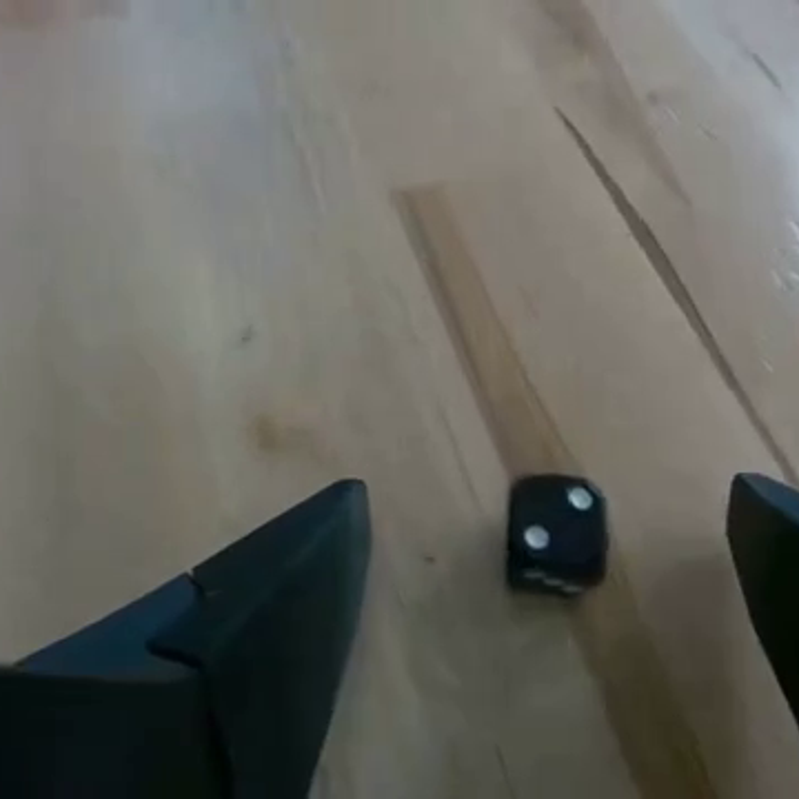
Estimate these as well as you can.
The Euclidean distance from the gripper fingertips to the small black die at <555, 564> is 11 mm.
